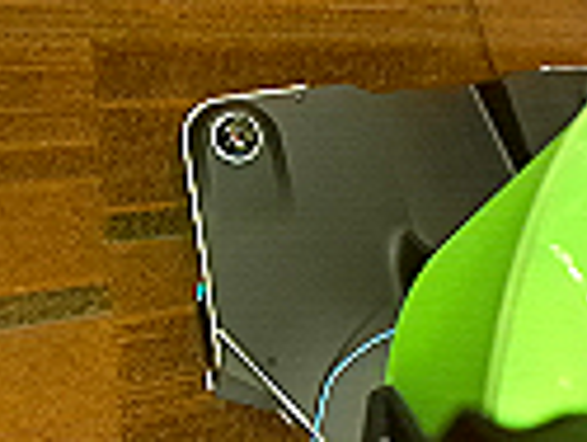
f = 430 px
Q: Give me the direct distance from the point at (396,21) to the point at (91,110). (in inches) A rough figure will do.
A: 24 inches
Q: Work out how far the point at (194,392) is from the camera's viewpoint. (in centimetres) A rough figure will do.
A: 68 centimetres
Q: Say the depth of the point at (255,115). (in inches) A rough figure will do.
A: 19 inches
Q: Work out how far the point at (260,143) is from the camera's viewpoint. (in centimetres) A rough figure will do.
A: 47 centimetres
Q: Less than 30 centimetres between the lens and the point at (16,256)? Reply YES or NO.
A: NO
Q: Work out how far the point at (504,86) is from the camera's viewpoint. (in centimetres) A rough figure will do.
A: 55 centimetres
